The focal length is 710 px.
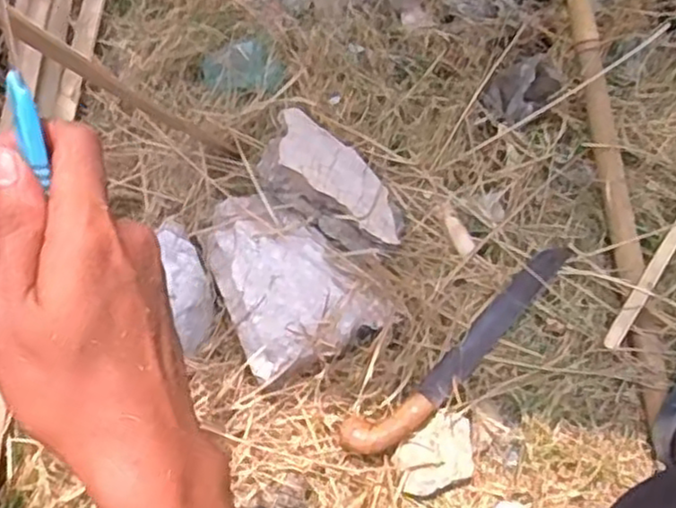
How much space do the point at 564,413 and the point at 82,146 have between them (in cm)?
62.3

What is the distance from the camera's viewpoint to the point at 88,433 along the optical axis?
241 mm

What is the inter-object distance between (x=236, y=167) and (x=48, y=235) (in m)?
0.545

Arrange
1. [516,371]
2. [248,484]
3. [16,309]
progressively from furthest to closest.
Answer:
[516,371] → [248,484] → [16,309]

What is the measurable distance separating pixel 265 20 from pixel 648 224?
1.683 ft

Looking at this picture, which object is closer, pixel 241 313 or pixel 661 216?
pixel 241 313

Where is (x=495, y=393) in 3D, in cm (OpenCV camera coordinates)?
(16.7, 14.8, 75.4)

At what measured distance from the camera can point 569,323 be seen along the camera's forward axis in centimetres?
78.6

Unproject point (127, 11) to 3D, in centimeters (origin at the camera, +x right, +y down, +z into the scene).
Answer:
(-26.5, -30.6, 89.3)

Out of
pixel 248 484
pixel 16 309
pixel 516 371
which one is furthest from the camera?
pixel 516 371

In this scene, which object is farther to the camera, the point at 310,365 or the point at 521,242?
the point at 521,242

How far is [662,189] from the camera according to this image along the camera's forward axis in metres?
0.835

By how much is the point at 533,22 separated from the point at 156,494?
34.81 inches

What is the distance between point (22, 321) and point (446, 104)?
2.195 ft

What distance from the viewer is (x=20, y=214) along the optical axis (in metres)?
0.247

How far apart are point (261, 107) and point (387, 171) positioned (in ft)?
0.552

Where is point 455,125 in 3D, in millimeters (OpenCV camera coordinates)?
(137, -151, 831)

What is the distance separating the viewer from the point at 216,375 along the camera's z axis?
722 mm

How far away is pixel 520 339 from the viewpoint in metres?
0.779

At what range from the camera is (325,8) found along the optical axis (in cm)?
92.6

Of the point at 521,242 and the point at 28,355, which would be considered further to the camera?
the point at 521,242

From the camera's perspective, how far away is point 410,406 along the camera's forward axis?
72.7 centimetres

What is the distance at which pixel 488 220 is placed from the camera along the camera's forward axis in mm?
820
